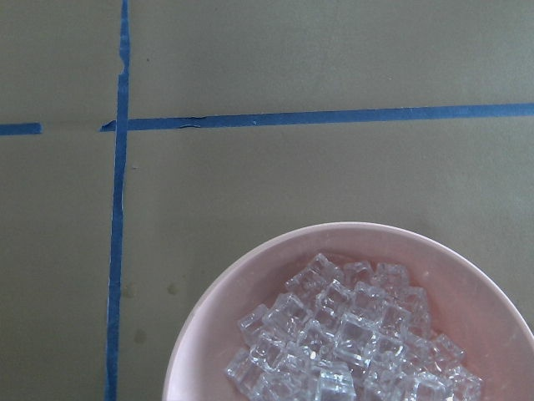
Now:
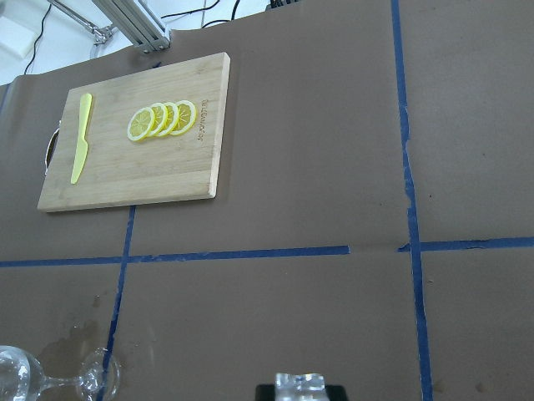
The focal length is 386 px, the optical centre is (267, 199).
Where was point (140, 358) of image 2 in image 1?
out of view
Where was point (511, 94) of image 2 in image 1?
out of view
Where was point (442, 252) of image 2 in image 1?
[152, 132]
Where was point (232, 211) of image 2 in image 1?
out of view
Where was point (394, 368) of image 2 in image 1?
[80, 273]
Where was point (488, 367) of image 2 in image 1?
[184, 265]
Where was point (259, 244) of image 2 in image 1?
out of view
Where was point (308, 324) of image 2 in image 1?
out of view
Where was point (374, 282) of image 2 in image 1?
[67, 170]
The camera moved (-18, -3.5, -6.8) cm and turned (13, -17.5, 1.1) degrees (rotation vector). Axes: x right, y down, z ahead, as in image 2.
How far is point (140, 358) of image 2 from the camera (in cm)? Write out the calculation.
Match in image 1: out of view, so can't triangulate
Depth by eye ≈ 49.5 cm
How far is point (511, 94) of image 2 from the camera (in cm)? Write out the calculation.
Match in image 1: out of view, so can't triangulate
Depth by eye ≈ 44.0 cm
